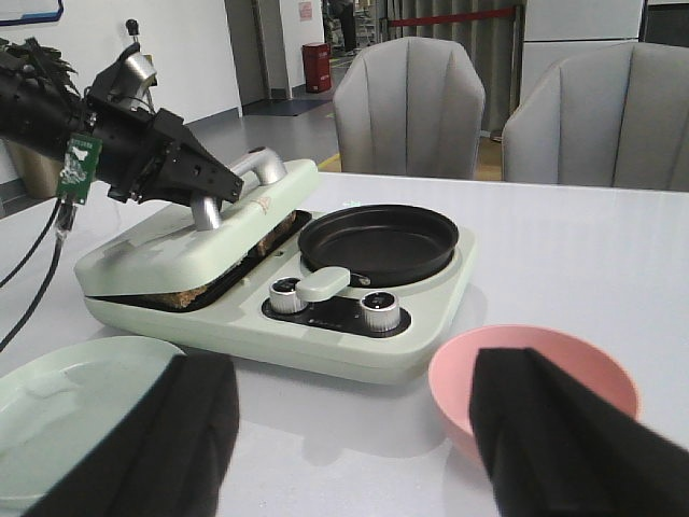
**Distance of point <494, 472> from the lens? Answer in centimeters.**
Roughly 8.9 cm.

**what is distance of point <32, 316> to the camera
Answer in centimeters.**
Roughly 60.6 cm.

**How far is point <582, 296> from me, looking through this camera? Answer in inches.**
Roughly 21.8 in.

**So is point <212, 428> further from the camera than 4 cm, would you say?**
Yes.

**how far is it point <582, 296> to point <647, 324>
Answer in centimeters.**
Roughly 6.7 cm.

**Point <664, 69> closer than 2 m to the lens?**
Yes.

